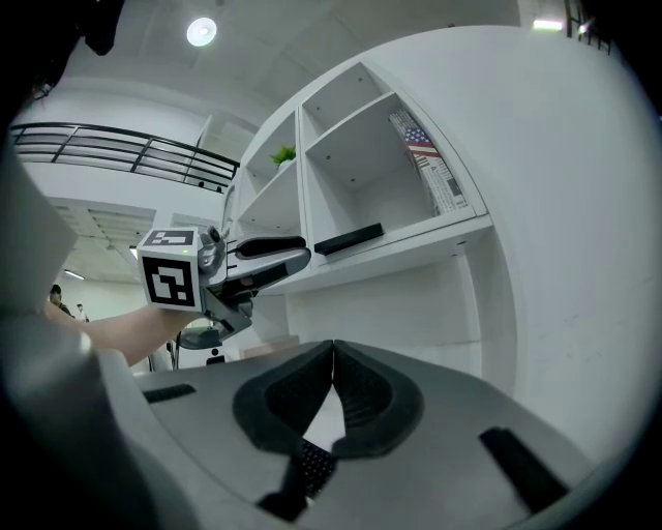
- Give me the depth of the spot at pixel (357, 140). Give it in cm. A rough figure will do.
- About 34 centimeters
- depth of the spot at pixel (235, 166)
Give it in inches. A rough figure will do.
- About 93 inches
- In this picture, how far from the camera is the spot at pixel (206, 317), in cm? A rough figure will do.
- About 14 centimeters
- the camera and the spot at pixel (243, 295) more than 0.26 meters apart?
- Nope
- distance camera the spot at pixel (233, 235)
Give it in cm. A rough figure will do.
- About 59 centimeters
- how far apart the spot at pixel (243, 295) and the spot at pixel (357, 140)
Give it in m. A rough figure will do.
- About 0.43 meters
